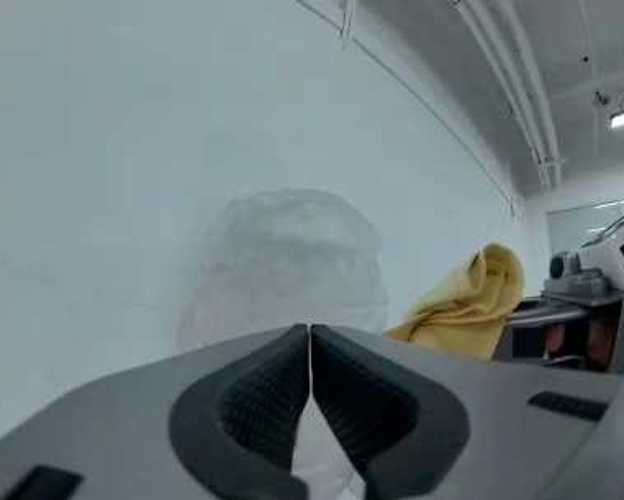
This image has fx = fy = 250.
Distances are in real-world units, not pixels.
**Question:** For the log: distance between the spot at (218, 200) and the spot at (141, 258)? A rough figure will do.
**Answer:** 0.17 m

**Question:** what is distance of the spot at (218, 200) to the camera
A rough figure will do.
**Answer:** 0.43 m

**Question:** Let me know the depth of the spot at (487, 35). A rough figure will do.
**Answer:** 0.94 m

